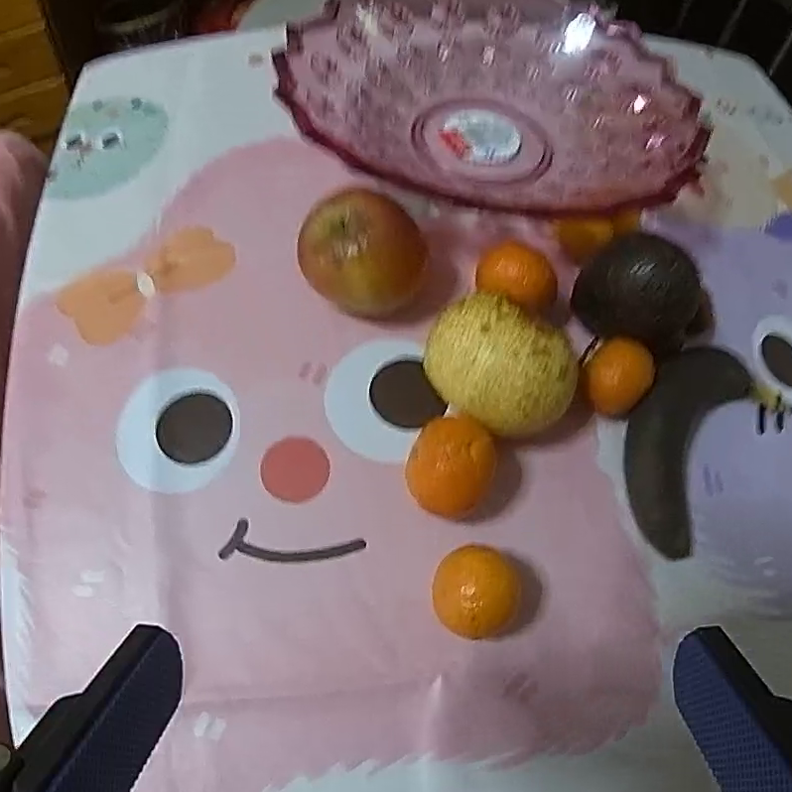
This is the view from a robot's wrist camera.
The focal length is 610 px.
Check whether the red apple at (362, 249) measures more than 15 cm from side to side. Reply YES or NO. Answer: NO
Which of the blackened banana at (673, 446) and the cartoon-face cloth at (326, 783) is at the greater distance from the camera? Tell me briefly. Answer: The blackened banana, I'd say.
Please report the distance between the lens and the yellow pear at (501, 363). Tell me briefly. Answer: That's 26.0 cm.
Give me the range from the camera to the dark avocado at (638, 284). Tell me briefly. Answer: Close to 26.9 cm.
